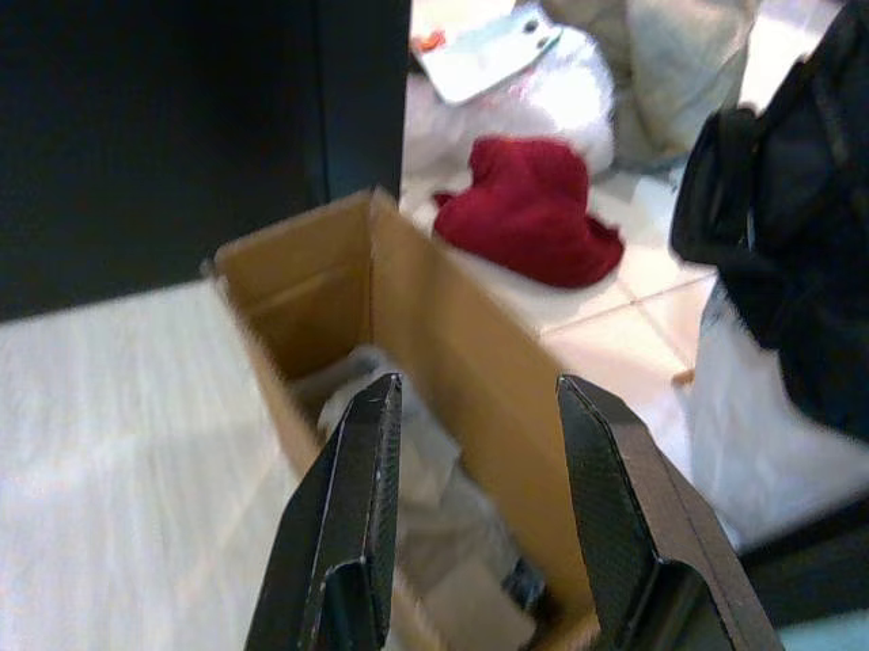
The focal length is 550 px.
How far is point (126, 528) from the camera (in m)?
0.71
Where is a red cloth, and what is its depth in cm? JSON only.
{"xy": [523, 217], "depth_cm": 99.3}
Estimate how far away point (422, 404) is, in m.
0.70
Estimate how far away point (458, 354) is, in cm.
56.8
